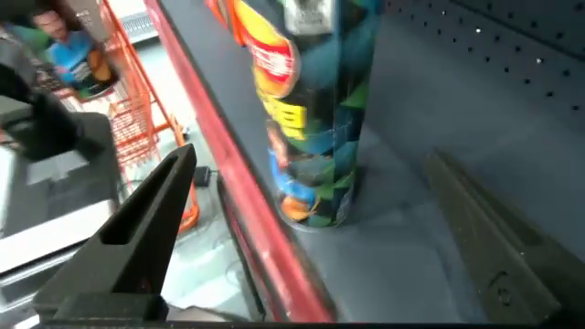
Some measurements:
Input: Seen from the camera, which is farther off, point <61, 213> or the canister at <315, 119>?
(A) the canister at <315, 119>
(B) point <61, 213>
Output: (B) point <61, 213>
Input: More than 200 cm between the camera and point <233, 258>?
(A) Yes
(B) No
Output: (B) No
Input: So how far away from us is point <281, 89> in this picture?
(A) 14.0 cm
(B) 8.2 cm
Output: (A) 14.0 cm
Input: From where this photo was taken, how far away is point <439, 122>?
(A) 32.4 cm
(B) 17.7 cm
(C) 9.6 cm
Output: (A) 32.4 cm
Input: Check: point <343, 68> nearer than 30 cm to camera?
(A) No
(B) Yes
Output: (B) Yes
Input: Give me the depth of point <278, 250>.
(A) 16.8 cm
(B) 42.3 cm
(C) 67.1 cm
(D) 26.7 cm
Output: (D) 26.7 cm
